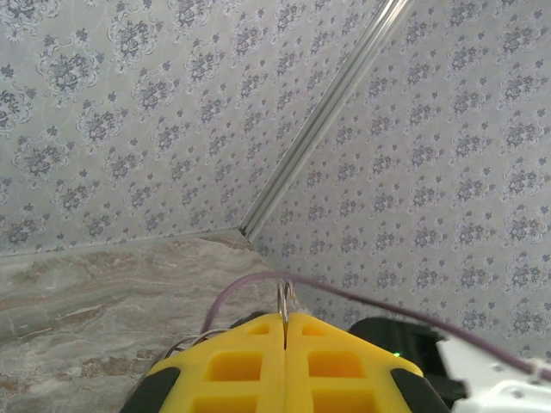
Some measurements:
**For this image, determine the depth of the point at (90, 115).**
Around 45.5cm.

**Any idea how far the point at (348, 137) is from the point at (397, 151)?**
12.2cm or so.

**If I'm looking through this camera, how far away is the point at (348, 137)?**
Depth: 80.4cm.

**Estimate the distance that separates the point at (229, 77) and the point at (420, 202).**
About 46.4cm, straight-line.

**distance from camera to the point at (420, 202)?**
It's roughly 71.9cm from the lens.

